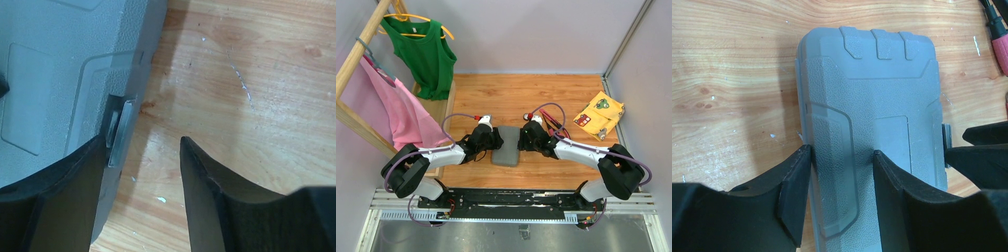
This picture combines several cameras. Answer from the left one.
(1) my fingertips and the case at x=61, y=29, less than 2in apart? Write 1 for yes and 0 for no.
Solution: 0
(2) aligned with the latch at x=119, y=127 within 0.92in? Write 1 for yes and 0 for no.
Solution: 1
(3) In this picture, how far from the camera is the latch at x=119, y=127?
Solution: Estimated at 6.1in.
